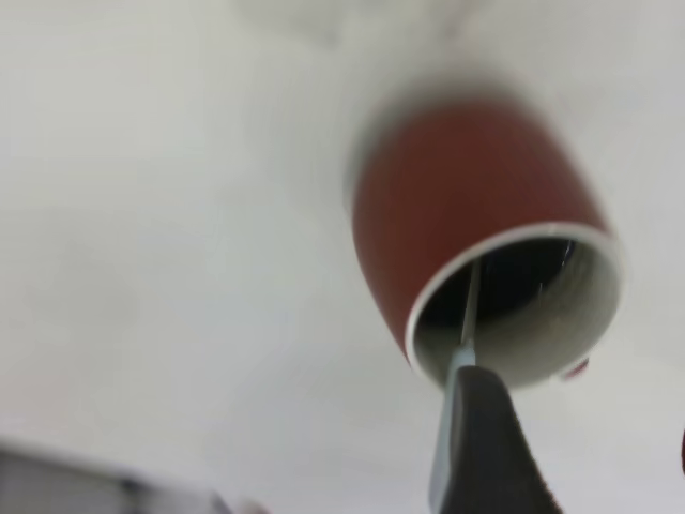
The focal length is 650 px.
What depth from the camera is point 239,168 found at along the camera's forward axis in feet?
0.924

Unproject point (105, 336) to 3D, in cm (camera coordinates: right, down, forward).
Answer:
(-12.3, 3.6, 33.2)

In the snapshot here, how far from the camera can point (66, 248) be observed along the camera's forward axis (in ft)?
0.955

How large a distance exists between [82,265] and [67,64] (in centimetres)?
9.8

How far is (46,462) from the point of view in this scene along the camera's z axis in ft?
1.276

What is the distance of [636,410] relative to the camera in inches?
17.45

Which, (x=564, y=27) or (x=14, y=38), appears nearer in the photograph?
(x=14, y=38)

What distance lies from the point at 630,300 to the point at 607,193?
8.2cm

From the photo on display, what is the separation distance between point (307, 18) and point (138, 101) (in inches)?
2.81

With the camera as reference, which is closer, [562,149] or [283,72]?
[283,72]

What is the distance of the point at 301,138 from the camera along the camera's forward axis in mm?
277

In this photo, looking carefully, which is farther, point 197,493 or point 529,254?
point 197,493

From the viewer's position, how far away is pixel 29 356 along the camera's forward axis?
0.332m

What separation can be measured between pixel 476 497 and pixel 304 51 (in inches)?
8.13

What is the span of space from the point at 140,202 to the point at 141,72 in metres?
0.062

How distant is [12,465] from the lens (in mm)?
386

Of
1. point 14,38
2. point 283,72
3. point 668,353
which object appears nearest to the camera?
point 14,38

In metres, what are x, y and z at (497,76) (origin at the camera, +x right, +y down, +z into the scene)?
(0.061, -0.078, 0.274)

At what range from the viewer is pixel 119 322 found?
32.8 cm

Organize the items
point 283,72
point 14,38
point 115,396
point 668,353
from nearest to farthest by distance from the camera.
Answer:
1. point 14,38
2. point 283,72
3. point 115,396
4. point 668,353

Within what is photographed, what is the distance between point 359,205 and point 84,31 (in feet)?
0.403

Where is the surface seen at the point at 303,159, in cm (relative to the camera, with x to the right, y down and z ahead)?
(-2.0, -4.6, 28.4)

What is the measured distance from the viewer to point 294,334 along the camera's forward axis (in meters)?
0.352
